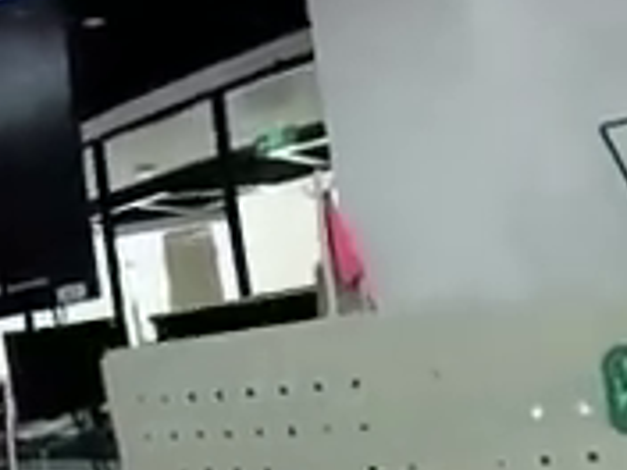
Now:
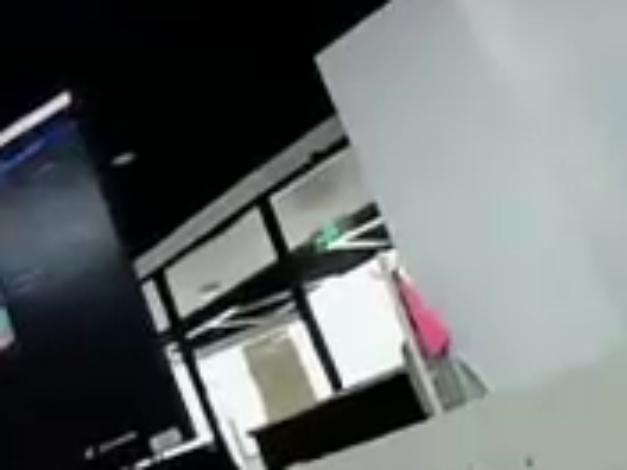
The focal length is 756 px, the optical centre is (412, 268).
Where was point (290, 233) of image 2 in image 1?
[236, 132]
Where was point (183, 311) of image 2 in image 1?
[114, 185]
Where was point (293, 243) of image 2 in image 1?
[236, 143]
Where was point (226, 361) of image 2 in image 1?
[144, 243]
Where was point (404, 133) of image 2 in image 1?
[369, 62]
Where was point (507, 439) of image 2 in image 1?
[378, 353]
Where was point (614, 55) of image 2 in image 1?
[592, 39]
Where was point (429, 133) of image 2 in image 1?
[393, 67]
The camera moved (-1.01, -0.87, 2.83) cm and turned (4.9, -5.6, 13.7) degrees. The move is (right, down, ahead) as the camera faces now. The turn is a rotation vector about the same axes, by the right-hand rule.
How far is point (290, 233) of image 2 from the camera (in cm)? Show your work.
In image 1: (236, 132)
Lens distortion: small
Without the rotation = (236, 132) rotated by (-4.9, 5.6, -13.7) degrees = (294, 235)
Shift in x = 294 - 290 = 4 px, too small to triangulate
Depth by eye ~ 430.4 cm
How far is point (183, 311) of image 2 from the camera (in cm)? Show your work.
In image 1: (114, 185)
Lens distortion: too large to triangulate
Depth by eye ~ 481.1 cm
